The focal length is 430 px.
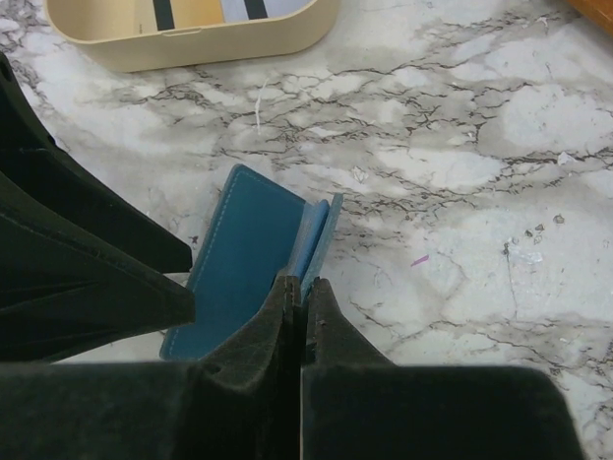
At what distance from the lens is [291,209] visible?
23.2 centimetres

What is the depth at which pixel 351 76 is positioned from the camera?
0.921 feet

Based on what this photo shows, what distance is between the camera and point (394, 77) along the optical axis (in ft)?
0.904

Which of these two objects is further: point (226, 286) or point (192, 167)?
point (192, 167)

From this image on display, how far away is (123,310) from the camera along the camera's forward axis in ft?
0.530

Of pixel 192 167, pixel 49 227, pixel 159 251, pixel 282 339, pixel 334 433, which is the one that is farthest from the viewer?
pixel 192 167

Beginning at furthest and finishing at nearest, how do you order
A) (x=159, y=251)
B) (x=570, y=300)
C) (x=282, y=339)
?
(x=570, y=300) → (x=159, y=251) → (x=282, y=339)

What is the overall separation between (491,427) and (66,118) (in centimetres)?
35.3

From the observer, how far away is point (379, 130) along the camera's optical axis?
0.892ft

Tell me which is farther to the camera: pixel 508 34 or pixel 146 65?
pixel 146 65

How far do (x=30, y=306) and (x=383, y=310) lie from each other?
17.8cm

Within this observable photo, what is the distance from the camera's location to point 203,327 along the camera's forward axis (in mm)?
212

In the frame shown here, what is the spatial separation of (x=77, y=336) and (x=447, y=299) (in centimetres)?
19.0

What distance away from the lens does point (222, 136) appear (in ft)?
0.953

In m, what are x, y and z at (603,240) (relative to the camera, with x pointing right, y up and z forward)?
(0.172, -0.006, 0.238)

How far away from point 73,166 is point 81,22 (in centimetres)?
17.1

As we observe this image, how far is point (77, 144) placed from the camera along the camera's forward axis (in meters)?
0.309

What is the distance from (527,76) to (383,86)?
90 mm

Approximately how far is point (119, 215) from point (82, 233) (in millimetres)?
48

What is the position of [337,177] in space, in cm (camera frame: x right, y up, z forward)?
(2.0, 3.3, 27.2)

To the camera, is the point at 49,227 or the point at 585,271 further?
the point at 585,271

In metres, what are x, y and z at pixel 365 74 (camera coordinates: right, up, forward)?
(0.039, 0.102, 0.279)

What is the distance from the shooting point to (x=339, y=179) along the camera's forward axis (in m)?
0.271
